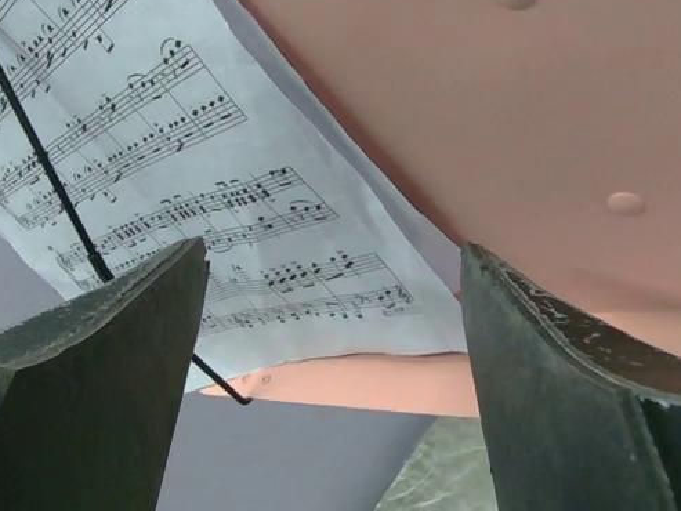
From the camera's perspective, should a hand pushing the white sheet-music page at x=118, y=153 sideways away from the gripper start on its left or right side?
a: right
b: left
a
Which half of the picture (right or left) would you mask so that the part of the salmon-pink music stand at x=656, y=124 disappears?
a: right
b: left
a
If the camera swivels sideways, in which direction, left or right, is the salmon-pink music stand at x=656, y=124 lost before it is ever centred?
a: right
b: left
b
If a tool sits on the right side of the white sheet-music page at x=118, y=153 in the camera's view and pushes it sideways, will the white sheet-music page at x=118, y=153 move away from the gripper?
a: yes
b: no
a
